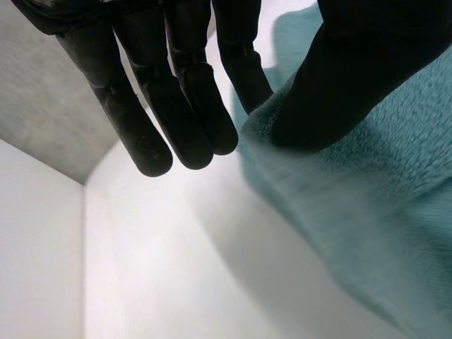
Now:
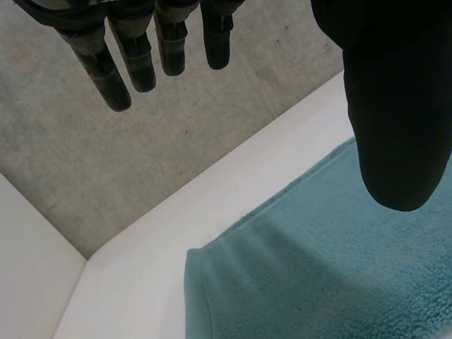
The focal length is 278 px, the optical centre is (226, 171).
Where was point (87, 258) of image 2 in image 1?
[82, 184]
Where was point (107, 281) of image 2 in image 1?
[117, 194]
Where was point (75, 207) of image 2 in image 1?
[52, 135]
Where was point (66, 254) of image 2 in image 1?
[61, 183]
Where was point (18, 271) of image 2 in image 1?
[23, 203]
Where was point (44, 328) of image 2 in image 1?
[73, 244]
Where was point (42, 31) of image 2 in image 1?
out of view
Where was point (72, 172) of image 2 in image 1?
[35, 97]
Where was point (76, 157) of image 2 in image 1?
[34, 79]
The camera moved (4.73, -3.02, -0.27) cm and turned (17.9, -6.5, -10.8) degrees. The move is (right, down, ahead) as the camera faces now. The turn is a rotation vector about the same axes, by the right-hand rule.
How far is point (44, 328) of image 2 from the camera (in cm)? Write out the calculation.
Same point in image 1: (73, 244)
Lens distortion: small
Corrected for the turn = (73, 244) rotated by (-17.9, 6.5, 10.8) degrees = (76, 309)
Shift in x = 76 - 44 = 32 px
Pixels from centre = 76 - 226 = -150 px
Depth = (focal length * move right - pixels from centre * move ahead) / shift = (278 * 4.73 - (-150) * (-0.27)) / 32 = (1314.94 - 40.5) / 32 = 1274.44 / 32 = 39.8 cm
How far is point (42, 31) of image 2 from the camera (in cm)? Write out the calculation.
Same point in image 1: out of view, so can't triangulate
Estimated depth: about 54.2 cm
